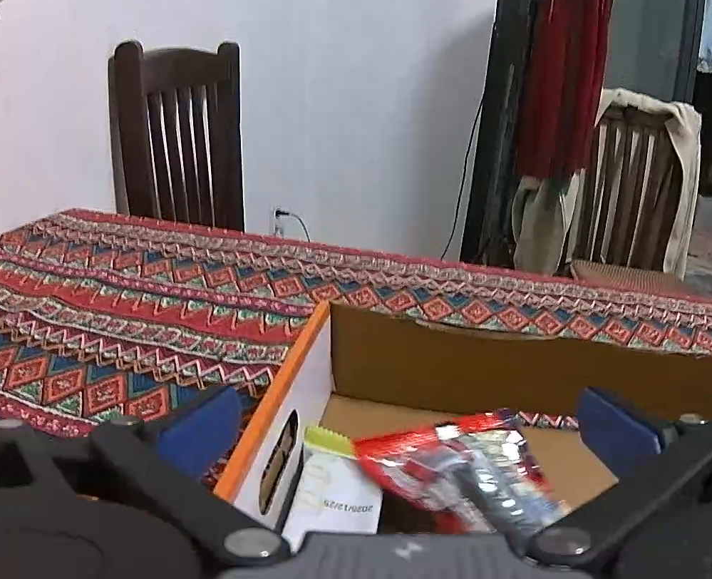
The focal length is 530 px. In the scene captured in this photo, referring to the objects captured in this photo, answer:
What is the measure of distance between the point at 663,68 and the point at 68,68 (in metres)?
1.960

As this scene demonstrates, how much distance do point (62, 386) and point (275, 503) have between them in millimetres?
199

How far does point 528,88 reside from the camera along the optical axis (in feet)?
4.590

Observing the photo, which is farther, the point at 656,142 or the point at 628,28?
the point at 628,28

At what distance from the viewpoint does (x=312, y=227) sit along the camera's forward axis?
2009mm

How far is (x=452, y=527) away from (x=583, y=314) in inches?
13.82

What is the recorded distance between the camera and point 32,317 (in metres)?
0.417

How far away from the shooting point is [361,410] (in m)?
0.358

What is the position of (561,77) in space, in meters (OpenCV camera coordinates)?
(0.557, -0.579, 1.299)

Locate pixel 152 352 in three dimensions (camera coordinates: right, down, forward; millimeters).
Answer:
(-160, 50, 395)

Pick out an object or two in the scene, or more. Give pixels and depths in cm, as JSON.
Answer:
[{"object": "open cardboard box", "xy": [526, 365], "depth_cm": 33.5}, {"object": "white packet", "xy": [333, 486], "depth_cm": 26.3}]

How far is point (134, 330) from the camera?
42.2 centimetres

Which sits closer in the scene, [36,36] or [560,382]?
[560,382]

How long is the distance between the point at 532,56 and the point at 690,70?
82.8 cm

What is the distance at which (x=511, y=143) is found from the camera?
5.226 ft

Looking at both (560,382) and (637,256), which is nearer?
(560,382)

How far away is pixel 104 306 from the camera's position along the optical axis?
0.455m

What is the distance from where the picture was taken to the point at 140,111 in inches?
29.84
